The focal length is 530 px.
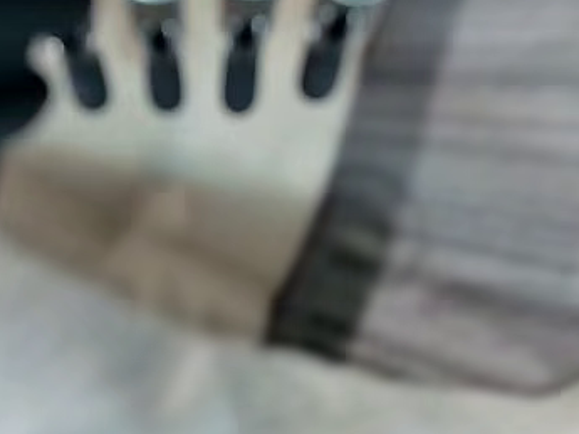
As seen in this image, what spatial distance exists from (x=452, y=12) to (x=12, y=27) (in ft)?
1.387

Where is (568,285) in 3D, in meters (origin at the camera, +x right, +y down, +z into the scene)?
(0.162, 0.040, 0.344)

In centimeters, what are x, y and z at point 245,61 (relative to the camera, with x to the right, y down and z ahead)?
(-1.2, -4.3, 14.5)

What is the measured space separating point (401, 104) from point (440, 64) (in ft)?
0.139

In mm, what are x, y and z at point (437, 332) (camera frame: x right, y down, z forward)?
(94, 75, 369)

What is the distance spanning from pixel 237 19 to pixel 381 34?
1.216 ft

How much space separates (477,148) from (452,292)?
0.345ft

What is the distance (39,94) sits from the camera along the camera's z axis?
0.377 feet

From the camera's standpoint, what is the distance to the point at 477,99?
1.349ft

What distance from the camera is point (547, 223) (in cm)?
36.1

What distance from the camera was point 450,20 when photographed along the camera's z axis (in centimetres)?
44.5

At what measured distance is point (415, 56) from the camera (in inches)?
17.62

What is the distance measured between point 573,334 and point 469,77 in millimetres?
194

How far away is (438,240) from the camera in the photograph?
388 millimetres

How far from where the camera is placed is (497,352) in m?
0.349

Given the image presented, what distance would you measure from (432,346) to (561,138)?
16.1cm

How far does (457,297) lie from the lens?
0.370 meters

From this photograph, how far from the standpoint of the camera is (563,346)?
334 mm
